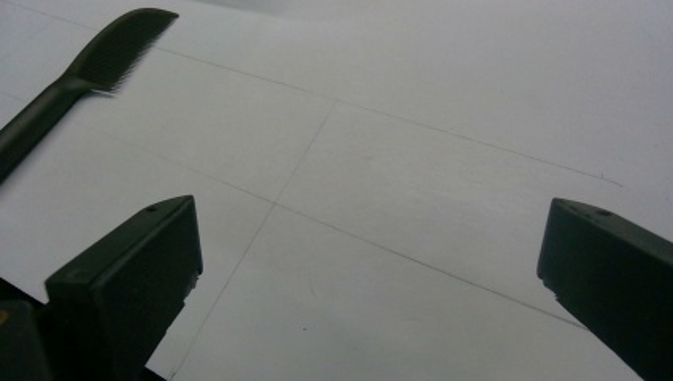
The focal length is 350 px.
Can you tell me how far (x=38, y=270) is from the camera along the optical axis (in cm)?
20.7

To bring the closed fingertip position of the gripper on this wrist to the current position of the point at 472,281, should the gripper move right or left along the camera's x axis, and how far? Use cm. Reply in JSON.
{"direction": "right", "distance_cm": 6.5}

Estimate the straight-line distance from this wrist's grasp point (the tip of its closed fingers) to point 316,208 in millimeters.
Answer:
104

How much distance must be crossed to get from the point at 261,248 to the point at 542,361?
15.7 centimetres

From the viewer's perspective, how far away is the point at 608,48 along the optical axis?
10.27 inches

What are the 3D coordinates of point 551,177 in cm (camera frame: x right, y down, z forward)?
(13.4, -0.8, 21.3)

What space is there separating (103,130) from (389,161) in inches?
8.43

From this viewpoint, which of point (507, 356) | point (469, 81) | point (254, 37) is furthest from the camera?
point (254, 37)

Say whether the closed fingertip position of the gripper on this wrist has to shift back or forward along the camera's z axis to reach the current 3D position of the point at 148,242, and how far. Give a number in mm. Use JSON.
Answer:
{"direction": "back", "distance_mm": 43}

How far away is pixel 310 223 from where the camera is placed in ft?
0.69

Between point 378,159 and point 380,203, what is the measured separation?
1.29 inches

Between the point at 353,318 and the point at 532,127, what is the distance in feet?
0.56

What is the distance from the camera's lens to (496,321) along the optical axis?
6.92 inches

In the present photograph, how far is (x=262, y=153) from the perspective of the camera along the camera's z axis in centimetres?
23.8

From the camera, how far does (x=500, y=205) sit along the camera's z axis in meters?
0.21

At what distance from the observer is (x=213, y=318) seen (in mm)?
187

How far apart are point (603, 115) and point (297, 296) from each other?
234 mm

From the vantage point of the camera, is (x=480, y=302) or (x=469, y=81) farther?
(x=469, y=81)

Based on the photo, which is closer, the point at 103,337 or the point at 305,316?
the point at 103,337

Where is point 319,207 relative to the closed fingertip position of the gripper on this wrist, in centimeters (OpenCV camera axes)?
(-1.9, 0.4, 10.2)

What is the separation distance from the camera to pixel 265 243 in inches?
8.09

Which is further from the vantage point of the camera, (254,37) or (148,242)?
(254,37)

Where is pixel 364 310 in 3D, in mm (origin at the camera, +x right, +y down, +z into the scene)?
(15, 64, 183)

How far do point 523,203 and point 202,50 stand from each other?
275mm

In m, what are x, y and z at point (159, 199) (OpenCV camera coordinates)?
(-0.116, 0.006, 0.226)

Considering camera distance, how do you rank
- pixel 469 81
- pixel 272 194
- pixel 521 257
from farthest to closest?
pixel 469 81 > pixel 272 194 > pixel 521 257

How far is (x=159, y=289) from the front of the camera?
0.239ft
